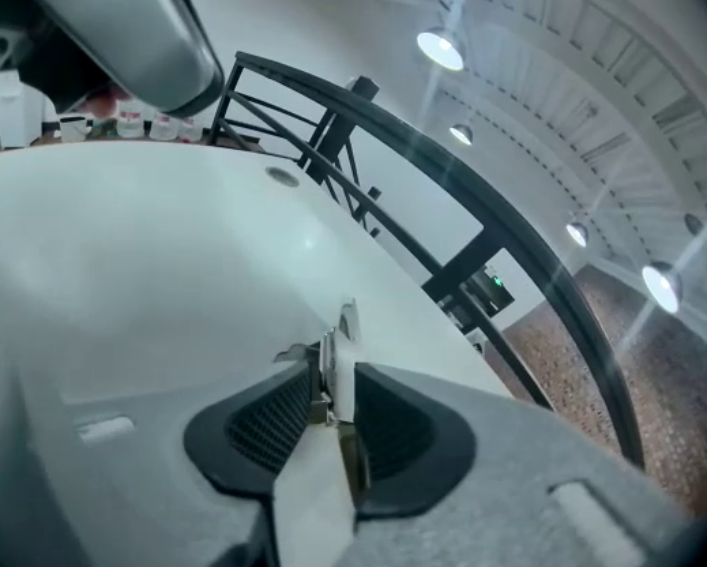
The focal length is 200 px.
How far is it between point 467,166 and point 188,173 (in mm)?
548

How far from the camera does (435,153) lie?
0.43 metres

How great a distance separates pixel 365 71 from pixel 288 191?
3.70 m

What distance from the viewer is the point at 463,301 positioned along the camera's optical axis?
0.51 metres

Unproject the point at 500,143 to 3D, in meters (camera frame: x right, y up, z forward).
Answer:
(3.361, 2.966, 3.501)

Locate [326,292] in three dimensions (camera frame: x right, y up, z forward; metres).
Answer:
(-0.030, -0.010, 0.225)

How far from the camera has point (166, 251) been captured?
0.14 m

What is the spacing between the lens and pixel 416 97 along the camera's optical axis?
10.854 feet

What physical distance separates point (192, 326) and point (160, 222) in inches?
4.61

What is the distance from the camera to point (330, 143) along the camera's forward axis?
166.4 cm

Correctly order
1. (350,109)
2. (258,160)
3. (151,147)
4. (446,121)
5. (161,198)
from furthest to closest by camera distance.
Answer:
(446,121), (350,109), (258,160), (151,147), (161,198)

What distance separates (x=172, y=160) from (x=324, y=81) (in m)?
0.59

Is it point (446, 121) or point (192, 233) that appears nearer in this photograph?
point (192, 233)

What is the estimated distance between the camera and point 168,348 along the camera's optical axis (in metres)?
0.11

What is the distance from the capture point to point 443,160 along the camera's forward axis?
1.397 feet

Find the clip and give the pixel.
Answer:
(341, 344)

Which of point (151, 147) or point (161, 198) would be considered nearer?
point (161, 198)

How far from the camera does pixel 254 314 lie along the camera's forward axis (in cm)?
16.1
